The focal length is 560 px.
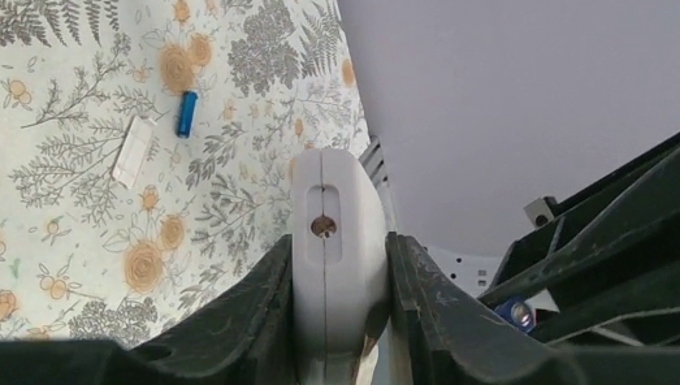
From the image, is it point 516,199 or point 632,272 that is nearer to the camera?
point 632,272

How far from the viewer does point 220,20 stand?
0.55 meters

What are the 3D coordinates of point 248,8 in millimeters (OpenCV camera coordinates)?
(-98, -198, 599)

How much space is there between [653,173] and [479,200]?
0.72 metres

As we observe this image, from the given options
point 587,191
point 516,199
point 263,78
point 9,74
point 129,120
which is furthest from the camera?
point 516,199

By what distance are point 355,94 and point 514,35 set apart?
0.797 ft

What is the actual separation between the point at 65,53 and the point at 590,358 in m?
0.43

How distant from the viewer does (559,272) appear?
0.18m

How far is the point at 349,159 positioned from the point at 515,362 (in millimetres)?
66

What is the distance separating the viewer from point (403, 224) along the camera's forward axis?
38.52 inches

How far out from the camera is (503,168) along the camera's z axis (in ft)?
2.82

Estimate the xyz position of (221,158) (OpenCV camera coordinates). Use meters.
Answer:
(-0.115, -0.034, 0.548)

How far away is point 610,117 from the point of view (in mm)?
761

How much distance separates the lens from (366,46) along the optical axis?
842 millimetres

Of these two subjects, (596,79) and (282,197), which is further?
(596,79)

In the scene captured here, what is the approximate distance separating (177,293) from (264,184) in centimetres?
16.9

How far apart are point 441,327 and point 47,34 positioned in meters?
0.39

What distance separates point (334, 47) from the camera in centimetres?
78.6

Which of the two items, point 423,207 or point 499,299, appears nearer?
point 499,299

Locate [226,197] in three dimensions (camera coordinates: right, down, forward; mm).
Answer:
(-111, 4, 555)

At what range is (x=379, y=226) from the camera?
12.1 cm

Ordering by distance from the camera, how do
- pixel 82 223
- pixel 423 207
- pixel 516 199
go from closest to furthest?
pixel 82 223 → pixel 516 199 → pixel 423 207

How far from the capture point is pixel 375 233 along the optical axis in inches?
4.65
